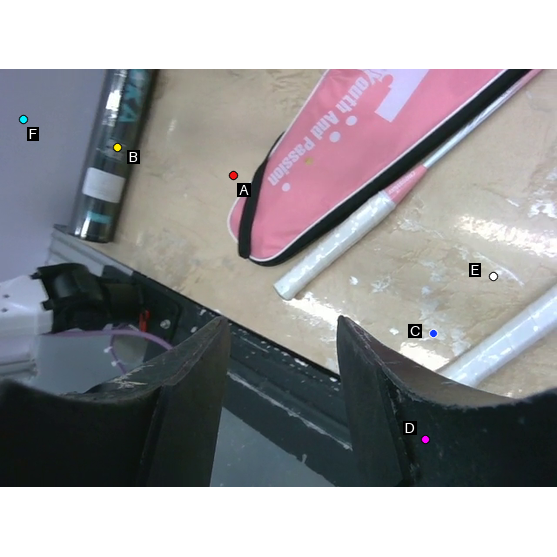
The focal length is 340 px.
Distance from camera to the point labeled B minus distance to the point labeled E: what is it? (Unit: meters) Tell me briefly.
Estimated 0.21 meters.

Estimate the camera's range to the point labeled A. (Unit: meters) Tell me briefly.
0.48 meters, roughly.

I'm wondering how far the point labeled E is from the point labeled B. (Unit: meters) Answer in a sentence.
It's about 0.55 meters.

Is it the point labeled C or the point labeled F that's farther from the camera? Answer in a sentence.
That would be the point labeled F.

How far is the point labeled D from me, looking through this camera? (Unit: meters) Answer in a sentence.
That's 0.06 meters.

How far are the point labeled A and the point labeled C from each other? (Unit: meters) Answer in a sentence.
The distance is about 0.33 meters.

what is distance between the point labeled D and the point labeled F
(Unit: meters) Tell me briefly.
About 0.77 meters apart.

